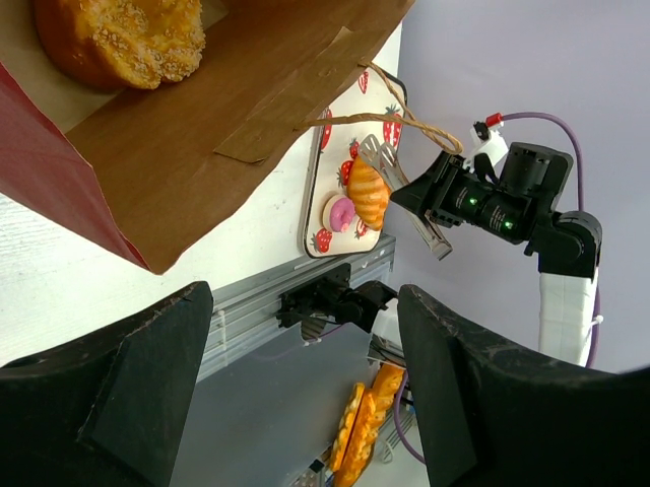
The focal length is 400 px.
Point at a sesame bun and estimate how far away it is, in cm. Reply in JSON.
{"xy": [122, 41], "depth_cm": 30.8}
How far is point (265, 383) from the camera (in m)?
0.72
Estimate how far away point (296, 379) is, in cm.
80.1
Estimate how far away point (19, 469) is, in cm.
5.9
